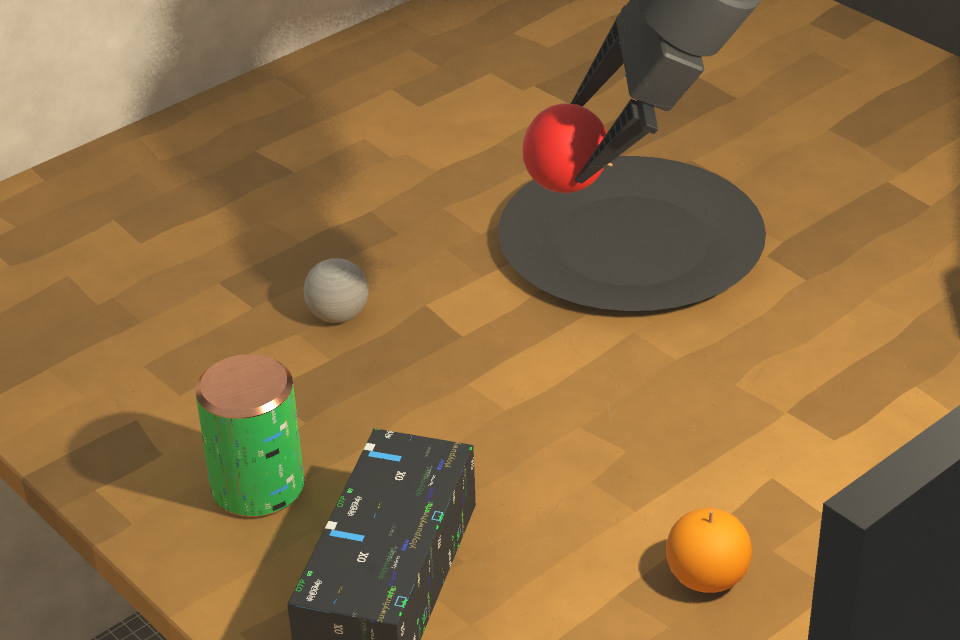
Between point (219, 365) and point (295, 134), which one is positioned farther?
point (295, 134)

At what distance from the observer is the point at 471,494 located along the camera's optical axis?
1468mm

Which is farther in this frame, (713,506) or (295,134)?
(295,134)

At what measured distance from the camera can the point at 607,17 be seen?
209.1 cm

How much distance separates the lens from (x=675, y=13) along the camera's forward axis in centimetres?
129.3

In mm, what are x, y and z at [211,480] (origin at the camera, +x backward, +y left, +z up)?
(-1482, 209, -125)

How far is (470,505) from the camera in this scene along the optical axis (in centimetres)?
147.1

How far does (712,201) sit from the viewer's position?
1.788 meters

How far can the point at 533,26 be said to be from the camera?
2.080m

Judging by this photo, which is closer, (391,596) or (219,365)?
(391,596)

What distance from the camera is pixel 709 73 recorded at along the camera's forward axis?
199.2 cm

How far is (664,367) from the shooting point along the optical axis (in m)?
1.616

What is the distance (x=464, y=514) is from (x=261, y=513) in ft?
0.523

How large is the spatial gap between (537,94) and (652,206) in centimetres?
23.7

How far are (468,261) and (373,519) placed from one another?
0.412 m

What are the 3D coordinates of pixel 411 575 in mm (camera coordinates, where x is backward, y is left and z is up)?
(-1342, 48, -180)

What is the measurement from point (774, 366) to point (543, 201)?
304 mm
